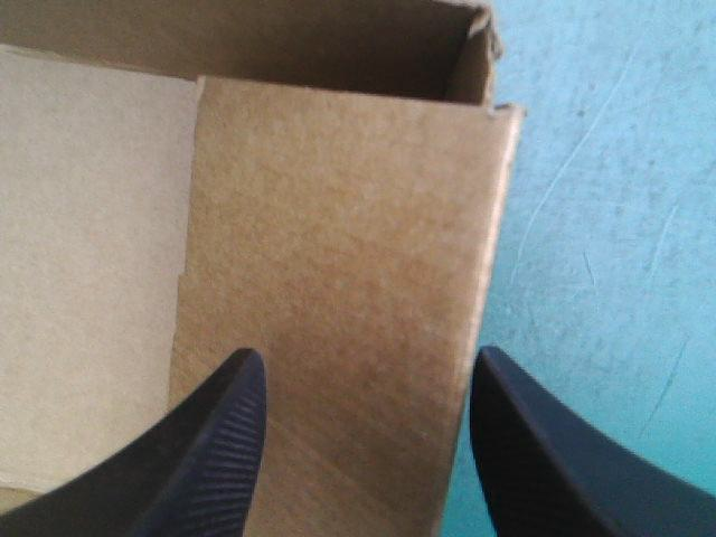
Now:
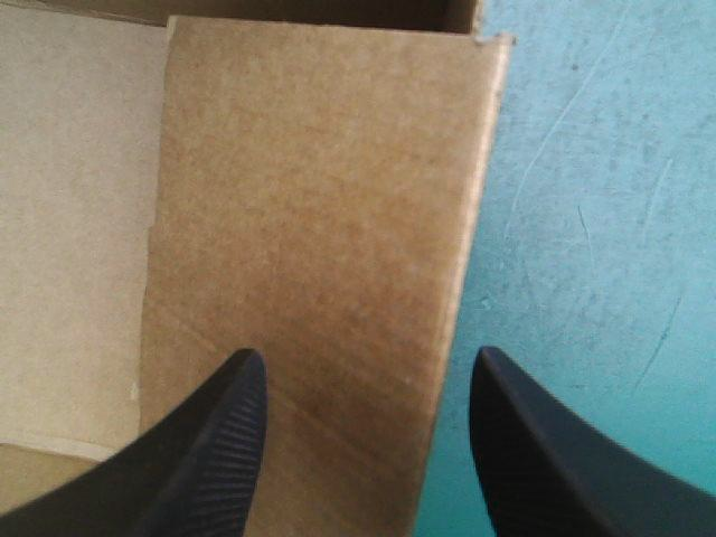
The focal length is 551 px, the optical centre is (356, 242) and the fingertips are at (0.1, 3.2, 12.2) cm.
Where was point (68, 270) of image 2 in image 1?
[81, 315]
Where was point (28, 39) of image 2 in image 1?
[42, 89]
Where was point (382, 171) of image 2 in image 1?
[399, 233]
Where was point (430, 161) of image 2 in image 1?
[444, 226]
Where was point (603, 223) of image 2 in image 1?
[609, 269]
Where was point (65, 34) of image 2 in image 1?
[78, 84]
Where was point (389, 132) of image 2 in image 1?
[406, 196]
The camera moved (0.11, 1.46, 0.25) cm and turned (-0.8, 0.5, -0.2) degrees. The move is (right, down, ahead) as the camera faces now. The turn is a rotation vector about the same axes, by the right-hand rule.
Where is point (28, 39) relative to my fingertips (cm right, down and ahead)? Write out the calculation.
In image 1: (42, 89)
Lens distortion: small
Without the rotation = (42, 89) rotated by (0.8, -0.5, 0.2) degrees = (35, 79)
Shift in y = 79 − 39 = 40 px
Pixels from centre = 79 − 242 = -163 px
Depth = (focal length × move down − pixels from centre × move ahead) / shift = (551 × 1.46 − (-163) × 0.25) / 40 = (804.46 − (-40.75)) / 40 = 845.21 / 40 = 21.1 cm
Right of the camera ≈ -12.4 cm
Down from the camera ≈ -7.7 cm
From the fingertips = (right, down, depth) − fingertips = (-12.4, -7.7, 21.1) − (0.1, 3.2, 12.2) = (-12.5, -10.9, 8.9) cm
Between the fingers? no
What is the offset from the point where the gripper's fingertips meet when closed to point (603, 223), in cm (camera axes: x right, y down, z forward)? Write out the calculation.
In image 1: (609, 269)
Lens distortion: small
Without the rotation = (609, 269) rotated by (0.8, -0.5, 0.2) degrees = (603, 262)
Shift in y = 262 − 223 = 39 px
Pixels from centre = 262 − 242 = 20 px
Depth = (focal length × move down − pixels from centre × move ahead) / shift = (551 × 1.46 − 20 × 0.25) / 39 = (804.46 − 5) / 39 = 799.46 / 39 = 20.5 cm
Right of the camera = (x − centre x) × depth / focal length = (603 − 356) × 20.5 / 551 = 9.2 cm
Down from the camera = (y − centre y) × depth / focal length = (223 − 242) × 20.5 / 551 = -0.7 cm
From the fingertips = (right, down, depth) − fingertips = (9.2, -0.7, 20.5) − (0.1, 3.2, 12.2) = (9.1, -3.9, 8.3) cm
Between the fingers? no
